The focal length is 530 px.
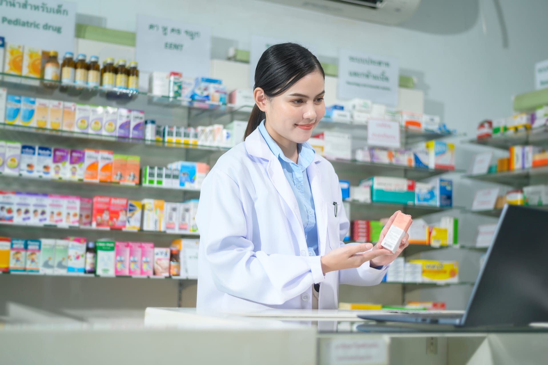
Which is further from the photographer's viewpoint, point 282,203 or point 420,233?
point 420,233

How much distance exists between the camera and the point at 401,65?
18.8ft

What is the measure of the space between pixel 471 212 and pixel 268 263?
427 cm

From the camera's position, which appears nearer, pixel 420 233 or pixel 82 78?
pixel 82 78

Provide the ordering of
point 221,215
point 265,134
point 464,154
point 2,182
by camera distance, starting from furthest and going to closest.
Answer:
point 464,154 > point 2,182 > point 265,134 > point 221,215

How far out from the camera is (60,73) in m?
4.00

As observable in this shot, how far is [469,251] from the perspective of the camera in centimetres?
565

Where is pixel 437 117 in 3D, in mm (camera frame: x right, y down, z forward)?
(1590, -630, 5199)

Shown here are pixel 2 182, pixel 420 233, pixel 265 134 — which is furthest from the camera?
pixel 420 233

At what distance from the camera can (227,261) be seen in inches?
63.7

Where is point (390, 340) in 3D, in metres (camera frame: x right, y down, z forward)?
(0.22, 0.30, 1.02)

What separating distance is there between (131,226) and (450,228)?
2889 millimetres

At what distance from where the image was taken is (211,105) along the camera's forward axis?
4.36m

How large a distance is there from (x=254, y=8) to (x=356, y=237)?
2.36m

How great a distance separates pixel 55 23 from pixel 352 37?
2.86 metres

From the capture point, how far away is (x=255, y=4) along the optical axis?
5.11 m

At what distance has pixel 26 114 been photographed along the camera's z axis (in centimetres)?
385

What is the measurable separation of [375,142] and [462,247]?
133 cm

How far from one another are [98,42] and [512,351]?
13.4 ft

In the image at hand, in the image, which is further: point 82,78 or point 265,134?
point 82,78

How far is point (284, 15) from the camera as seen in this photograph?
5.23m

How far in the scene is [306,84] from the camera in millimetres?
1973

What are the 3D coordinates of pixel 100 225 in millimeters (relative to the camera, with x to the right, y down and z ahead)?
(-1275, 318, 3938)
